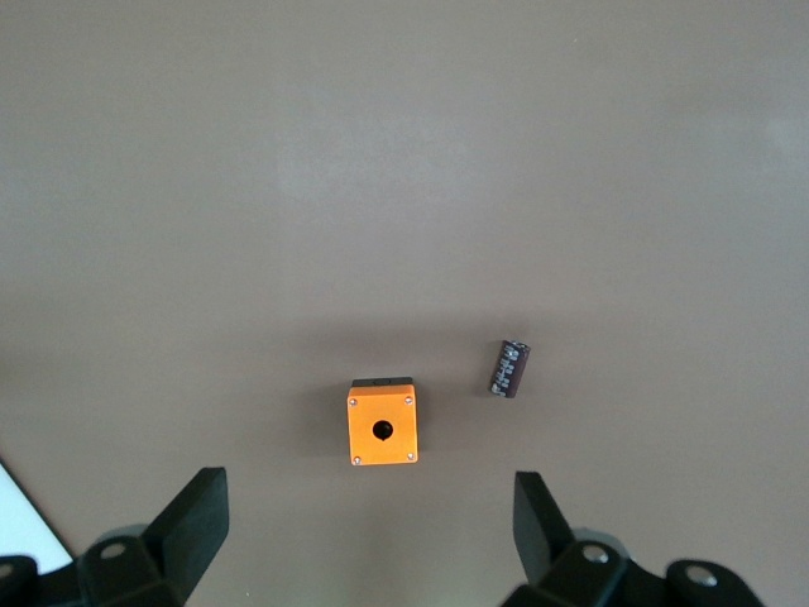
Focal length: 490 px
Input: Quick one: fingertip distance to the small black ribbed block?
[A] 16.0 inches
[B] 30.5 inches
Output: A
